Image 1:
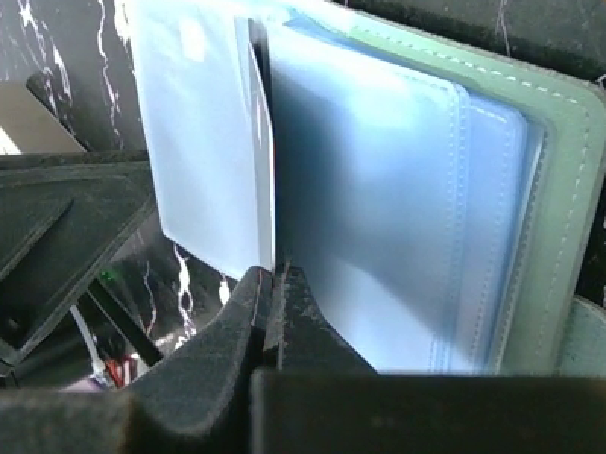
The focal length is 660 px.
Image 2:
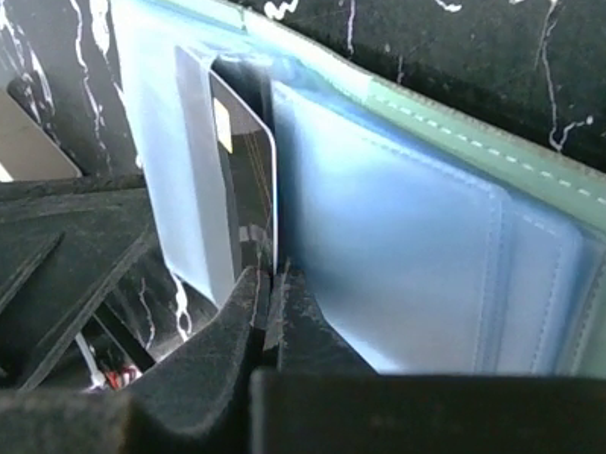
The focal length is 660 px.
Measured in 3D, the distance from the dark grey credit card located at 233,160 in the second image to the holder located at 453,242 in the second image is 0.07 meters.
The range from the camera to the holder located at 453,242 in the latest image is 0.12 meters.
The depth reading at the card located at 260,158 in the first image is 0.17 meters.
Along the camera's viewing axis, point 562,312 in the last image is 0.11 meters out.
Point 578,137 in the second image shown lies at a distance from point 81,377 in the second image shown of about 0.36 meters.
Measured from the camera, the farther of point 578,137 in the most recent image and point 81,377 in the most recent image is point 81,377 in the most recent image.
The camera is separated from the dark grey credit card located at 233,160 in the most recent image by 0.16 meters.
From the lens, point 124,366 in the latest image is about 0.39 meters away.
